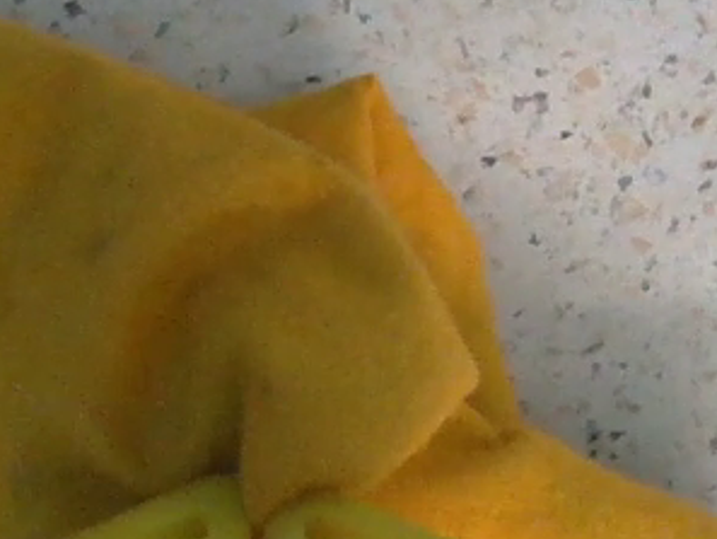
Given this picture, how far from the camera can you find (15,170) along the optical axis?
110 millimetres

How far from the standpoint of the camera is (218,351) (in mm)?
96

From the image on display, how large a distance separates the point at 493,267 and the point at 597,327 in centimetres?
2.1

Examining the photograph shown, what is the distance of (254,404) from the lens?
0.301ft

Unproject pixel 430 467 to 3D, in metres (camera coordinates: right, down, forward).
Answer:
(0.008, 0.023, 0.114)

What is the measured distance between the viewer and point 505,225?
0.149 metres

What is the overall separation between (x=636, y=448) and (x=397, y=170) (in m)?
0.066

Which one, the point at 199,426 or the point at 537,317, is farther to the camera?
the point at 537,317

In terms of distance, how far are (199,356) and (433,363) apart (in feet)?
0.078

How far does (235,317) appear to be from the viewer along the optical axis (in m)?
0.096

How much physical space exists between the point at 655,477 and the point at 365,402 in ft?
0.297

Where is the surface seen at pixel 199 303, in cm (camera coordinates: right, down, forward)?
(-1.7, 0.4, 9.8)

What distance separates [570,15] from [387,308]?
0.071 metres

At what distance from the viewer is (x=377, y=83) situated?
13.5 cm

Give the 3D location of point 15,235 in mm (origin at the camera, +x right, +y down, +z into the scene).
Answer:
(-42, -4, 110)

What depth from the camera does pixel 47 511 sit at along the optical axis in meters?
0.113

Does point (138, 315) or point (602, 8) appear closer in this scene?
point (138, 315)

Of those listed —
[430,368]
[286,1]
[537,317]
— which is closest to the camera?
[430,368]

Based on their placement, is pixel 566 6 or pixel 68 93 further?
pixel 566 6

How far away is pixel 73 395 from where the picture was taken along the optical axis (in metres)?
0.105

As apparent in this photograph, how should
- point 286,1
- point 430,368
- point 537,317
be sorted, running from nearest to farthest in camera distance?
point 430,368 → point 286,1 → point 537,317

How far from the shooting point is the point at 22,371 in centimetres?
11.0

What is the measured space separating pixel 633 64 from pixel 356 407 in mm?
85
